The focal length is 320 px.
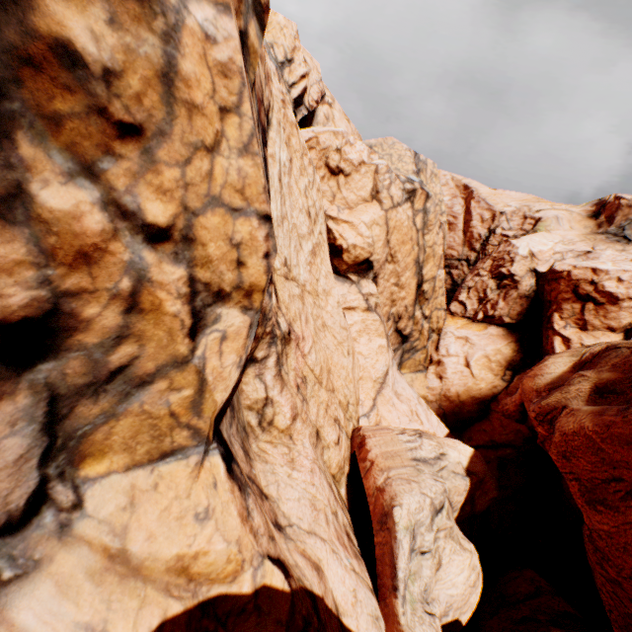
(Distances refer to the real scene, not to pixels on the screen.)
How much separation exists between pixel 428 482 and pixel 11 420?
1314cm

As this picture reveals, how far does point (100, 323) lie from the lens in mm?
5273

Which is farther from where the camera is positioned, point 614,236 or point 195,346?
point 614,236

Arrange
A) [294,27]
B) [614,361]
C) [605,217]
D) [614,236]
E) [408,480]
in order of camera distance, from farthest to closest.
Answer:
[605,217] → [614,236] → [294,27] → [614,361] → [408,480]

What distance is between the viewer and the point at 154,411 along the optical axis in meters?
6.61

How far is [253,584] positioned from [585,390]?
15.3m

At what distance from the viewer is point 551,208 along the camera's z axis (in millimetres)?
36906

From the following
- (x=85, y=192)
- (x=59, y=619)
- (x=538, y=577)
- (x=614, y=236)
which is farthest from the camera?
(x=614, y=236)

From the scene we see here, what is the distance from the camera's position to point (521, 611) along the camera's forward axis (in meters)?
14.6

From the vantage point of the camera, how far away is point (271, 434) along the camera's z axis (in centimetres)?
1121

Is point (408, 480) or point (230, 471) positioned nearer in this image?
point (230, 471)

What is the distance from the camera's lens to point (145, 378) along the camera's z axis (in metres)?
6.15

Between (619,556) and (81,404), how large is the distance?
50.5ft

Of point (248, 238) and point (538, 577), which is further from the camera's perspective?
point (538, 577)

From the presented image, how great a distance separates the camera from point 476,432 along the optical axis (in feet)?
94.5

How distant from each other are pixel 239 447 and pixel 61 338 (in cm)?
583

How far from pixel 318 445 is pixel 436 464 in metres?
5.73

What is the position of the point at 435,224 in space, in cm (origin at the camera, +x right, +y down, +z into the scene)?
(1049, -799, 2762)

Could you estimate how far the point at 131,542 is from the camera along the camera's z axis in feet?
20.0

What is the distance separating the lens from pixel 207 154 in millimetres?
5844

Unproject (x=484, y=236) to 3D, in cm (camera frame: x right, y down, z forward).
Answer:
(2133, -1007, 4003)

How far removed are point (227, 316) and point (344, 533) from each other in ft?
29.6

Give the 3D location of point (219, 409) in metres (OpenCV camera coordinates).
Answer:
(-2.38, 2.30, 7.80)
